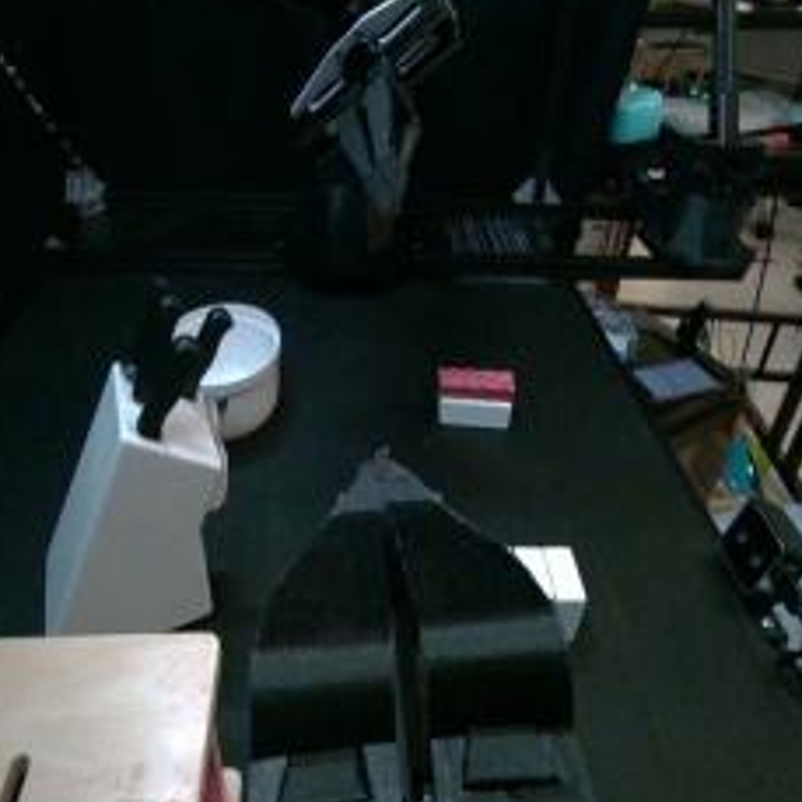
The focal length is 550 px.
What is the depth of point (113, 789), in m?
0.206
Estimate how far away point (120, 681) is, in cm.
23.4
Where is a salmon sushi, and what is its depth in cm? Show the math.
Location: (478, 393)
Edges: (439, 399), (513, 399)
Apparent size = 513 - 439 = 74 px
True size ≈ 7.0 cm
Distance = focal length * true size / apparent size = 550 * 7.0 / 74 = 52.0 cm
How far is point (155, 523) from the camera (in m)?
0.330
